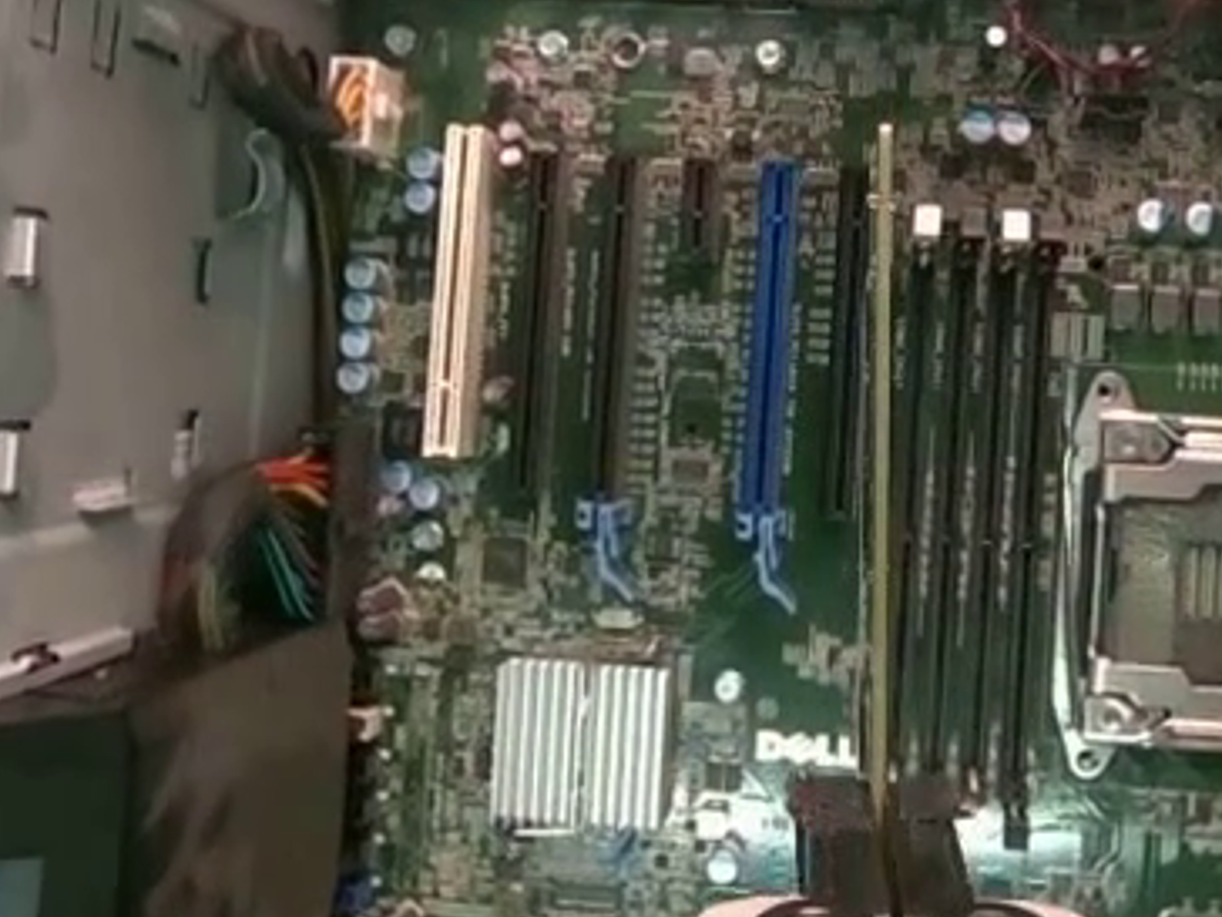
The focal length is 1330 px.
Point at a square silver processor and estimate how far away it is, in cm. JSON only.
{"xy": [1206, 529], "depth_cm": 33.5}
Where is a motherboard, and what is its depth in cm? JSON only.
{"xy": [1022, 398], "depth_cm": 34.0}
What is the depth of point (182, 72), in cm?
28.4
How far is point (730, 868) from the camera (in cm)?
34.0
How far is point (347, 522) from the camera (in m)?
0.33
